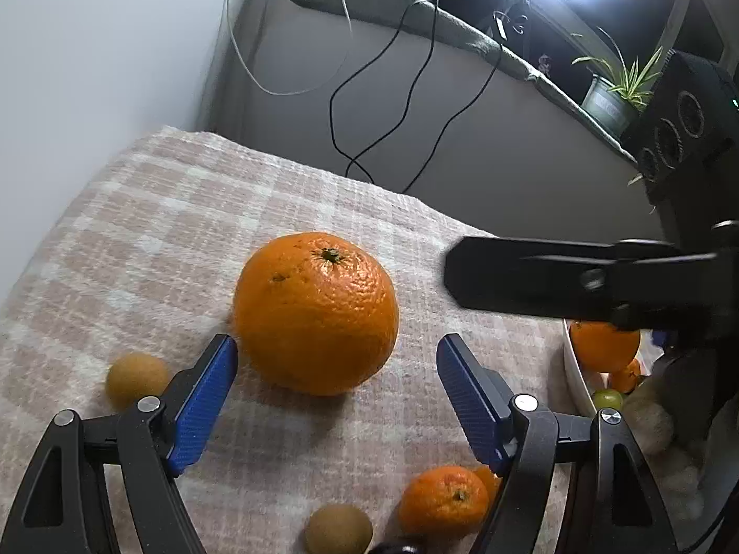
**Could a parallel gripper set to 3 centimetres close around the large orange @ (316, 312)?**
No.

